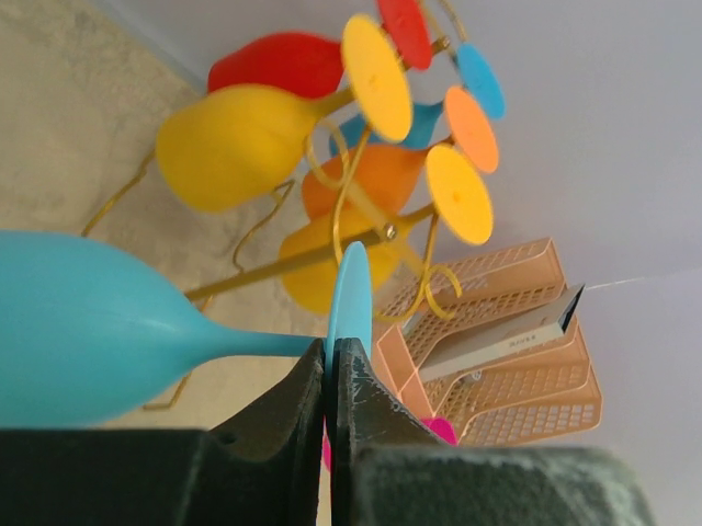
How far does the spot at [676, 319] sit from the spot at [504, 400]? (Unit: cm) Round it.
I get 40 cm.
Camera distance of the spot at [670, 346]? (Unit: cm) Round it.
I'd say 89 cm.
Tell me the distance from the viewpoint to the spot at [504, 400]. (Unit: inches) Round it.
I'd estimate 33 in.
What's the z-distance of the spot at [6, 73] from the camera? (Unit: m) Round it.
Close to 0.44 m.
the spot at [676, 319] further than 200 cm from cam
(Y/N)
N
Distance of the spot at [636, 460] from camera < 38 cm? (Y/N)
N
